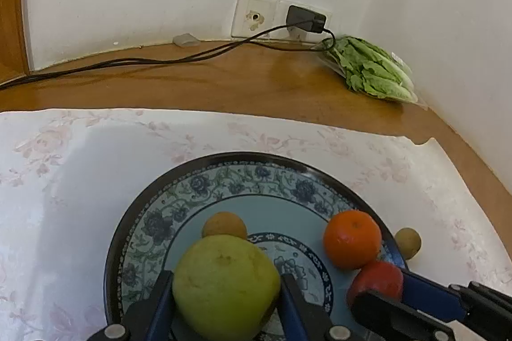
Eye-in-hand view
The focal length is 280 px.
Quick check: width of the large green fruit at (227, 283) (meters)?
0.041

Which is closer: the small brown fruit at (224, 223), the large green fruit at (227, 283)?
large green fruit

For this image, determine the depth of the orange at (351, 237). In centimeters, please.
13.9

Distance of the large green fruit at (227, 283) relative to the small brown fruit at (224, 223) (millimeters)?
45

